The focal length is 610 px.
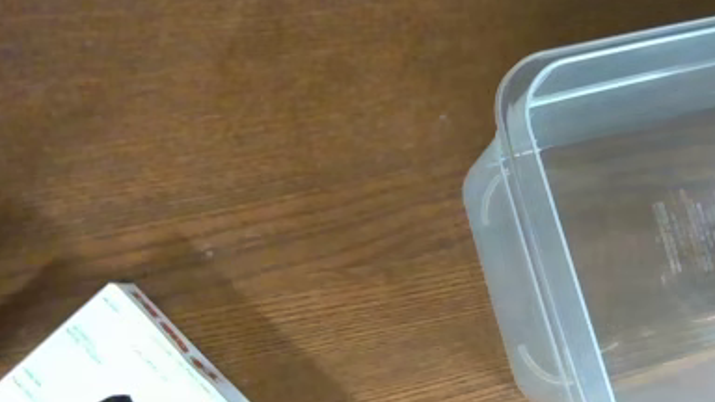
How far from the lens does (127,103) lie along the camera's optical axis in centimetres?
26.7

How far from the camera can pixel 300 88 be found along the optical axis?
0.275m

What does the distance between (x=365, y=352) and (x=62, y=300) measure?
4.68 inches

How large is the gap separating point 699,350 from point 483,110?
0.499ft

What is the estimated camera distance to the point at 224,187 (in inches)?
10.34

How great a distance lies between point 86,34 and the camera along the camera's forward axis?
0.272 m

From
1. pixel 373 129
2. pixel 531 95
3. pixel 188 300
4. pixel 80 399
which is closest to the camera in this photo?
pixel 531 95

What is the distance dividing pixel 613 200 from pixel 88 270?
0.749ft

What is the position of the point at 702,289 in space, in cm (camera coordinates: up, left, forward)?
(-4.2, -16.5, 26.9)

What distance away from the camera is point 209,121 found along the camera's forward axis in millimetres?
268

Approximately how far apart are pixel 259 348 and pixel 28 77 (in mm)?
145

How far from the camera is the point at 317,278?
0.257 metres

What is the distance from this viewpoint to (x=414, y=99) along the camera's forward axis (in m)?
0.278

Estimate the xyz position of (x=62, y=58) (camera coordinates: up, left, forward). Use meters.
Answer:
(0.059, 0.120, 0.269)

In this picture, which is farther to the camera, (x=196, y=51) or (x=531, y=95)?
(x=196, y=51)

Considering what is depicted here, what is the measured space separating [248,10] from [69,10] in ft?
0.238

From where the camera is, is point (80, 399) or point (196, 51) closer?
point (80, 399)

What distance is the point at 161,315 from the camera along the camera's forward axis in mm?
242

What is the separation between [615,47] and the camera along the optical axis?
0.589 feet

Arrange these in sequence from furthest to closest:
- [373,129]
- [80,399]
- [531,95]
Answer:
[373,129] > [80,399] > [531,95]

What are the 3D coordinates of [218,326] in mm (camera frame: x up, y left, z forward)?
(-50, 54, 251)

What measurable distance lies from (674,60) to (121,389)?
223 mm

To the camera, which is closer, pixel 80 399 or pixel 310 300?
pixel 80 399
